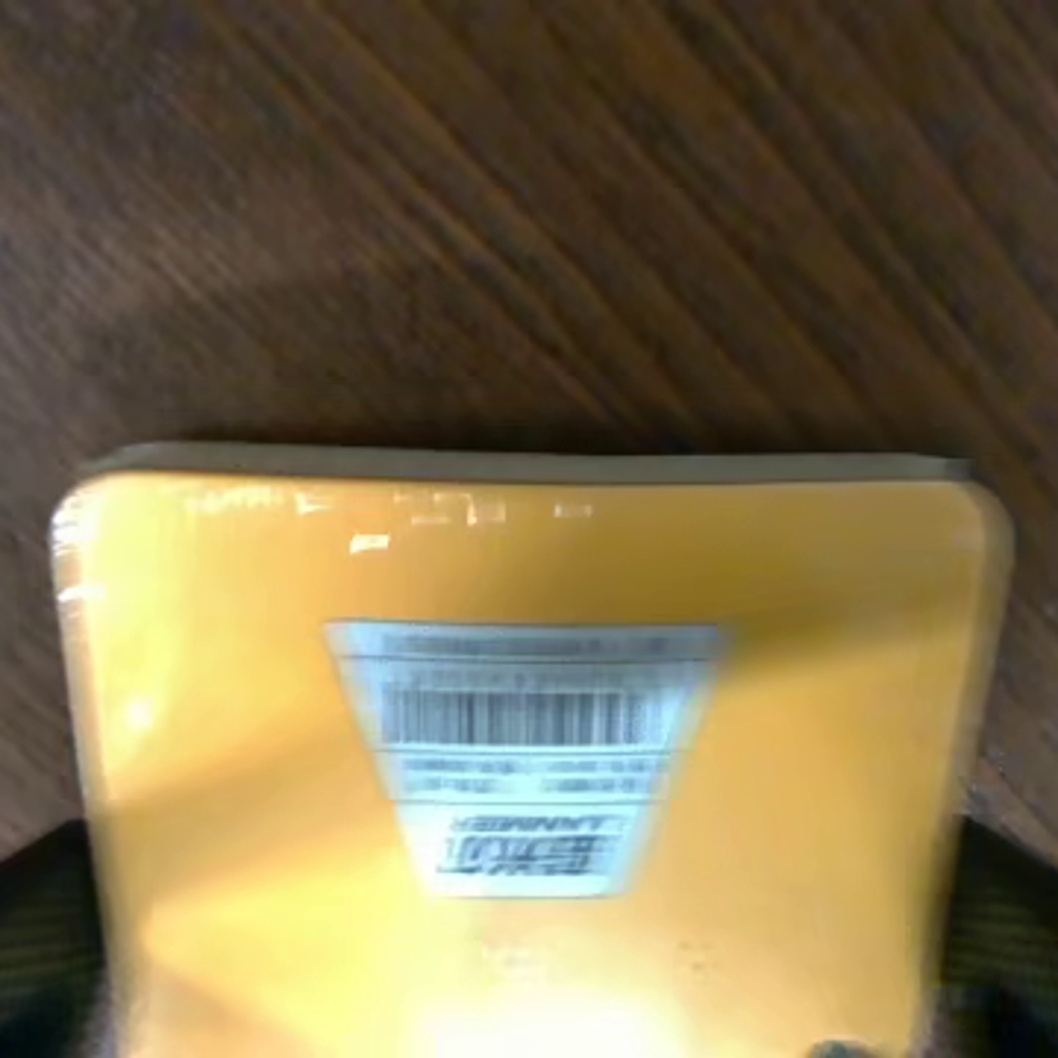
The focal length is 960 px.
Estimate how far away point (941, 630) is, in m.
0.082
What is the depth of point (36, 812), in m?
0.101
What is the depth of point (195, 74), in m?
0.082
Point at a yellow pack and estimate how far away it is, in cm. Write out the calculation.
Pixel: (524, 709)
Edge pixels: (81, 749), (965, 758)
Apparent span = √((965 − 81)² + (758 − 749)²) = 884 px
Real span ≈ 7.9 cm
Distance from the camera = focal length × real span ÷ apparent span = 960 × 7.9 ÷ 884 = 8.6 cm
